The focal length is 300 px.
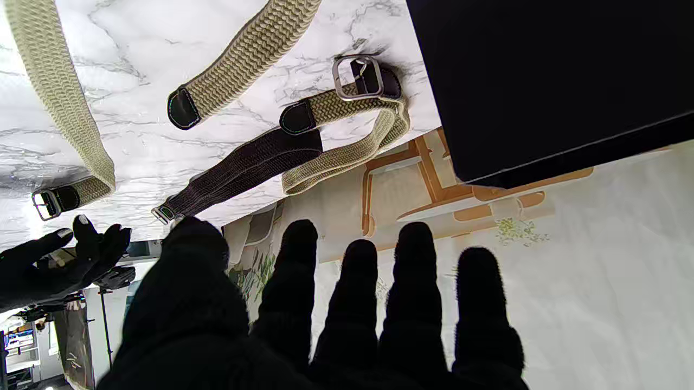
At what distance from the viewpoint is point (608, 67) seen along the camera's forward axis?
0.463 ft

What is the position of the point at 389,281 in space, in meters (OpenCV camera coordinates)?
(0.103, 0.157, 0.623)

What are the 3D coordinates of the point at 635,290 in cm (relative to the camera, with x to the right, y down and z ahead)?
(42.2, 11.9, 41.7)

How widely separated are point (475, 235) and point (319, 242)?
1.186 ft

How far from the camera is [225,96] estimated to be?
0.842ft

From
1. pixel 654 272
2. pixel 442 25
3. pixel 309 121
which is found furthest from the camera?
pixel 654 272

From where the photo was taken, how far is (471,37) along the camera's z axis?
179 mm

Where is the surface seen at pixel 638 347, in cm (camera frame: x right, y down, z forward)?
(41.9, 19.7, 40.7)

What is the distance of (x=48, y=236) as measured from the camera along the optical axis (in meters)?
0.360

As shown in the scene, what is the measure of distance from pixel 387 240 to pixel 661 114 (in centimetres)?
52.0

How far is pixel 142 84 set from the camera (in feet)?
0.810

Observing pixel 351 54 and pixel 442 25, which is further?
pixel 351 54

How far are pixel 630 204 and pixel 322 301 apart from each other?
0.599 metres

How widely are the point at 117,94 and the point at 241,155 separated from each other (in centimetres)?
16.6

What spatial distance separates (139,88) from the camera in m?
0.252

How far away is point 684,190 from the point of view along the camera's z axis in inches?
15.86

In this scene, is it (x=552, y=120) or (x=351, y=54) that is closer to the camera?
(x=552, y=120)

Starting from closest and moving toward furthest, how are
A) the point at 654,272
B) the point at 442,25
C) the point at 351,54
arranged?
the point at 442,25 < the point at 351,54 < the point at 654,272

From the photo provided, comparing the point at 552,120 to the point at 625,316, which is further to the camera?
the point at 625,316

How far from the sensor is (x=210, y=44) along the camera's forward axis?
8.69 inches

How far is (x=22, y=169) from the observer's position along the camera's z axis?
340 millimetres

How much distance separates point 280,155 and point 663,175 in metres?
0.544

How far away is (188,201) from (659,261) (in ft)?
2.415
